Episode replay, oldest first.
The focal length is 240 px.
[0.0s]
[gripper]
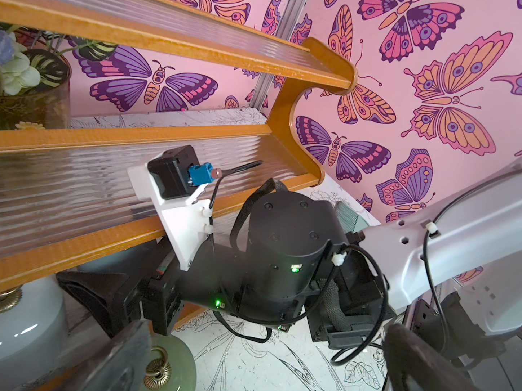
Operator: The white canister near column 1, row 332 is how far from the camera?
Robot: About 18.0cm.
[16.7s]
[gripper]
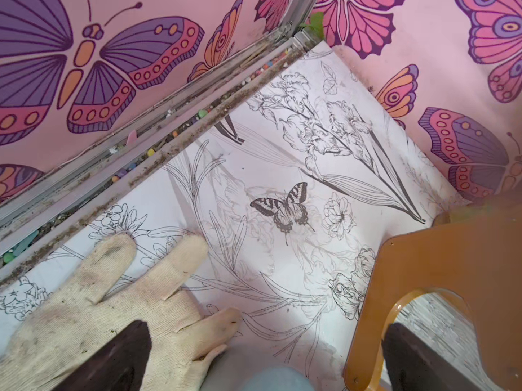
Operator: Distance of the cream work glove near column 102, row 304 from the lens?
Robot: About 20.9cm.
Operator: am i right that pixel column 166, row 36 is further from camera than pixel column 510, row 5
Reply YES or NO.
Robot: NO.
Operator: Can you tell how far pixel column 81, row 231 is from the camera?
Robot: About 22.9cm.
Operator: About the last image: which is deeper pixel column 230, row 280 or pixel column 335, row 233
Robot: Pixel column 335, row 233.
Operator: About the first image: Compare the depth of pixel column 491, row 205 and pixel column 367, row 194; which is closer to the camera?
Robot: Pixel column 491, row 205.
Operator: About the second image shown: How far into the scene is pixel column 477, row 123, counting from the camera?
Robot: About 41.3cm.
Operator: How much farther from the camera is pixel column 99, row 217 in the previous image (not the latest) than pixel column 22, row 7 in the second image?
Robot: 5.2cm.
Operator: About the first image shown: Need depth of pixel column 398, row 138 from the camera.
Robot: About 65.3cm.
